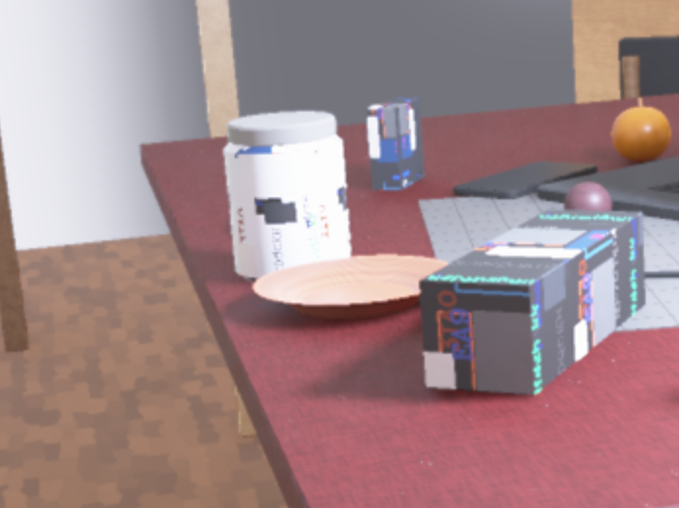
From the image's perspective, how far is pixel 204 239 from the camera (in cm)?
142.5

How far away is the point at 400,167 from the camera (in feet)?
5.208

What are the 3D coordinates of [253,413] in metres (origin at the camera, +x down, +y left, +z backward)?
(0.096, 0.052, -0.972)

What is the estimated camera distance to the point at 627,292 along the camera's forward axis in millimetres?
1043

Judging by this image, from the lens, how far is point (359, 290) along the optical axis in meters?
1.171

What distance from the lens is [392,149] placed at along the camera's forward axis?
1582 mm

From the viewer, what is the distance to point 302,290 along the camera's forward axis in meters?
1.173

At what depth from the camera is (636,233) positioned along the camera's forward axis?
1.057 m

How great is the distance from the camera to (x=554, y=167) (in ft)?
5.263

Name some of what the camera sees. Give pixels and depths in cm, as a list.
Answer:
- box (531, 301): 89.4 cm
- jar (286, 192): 120.9 cm
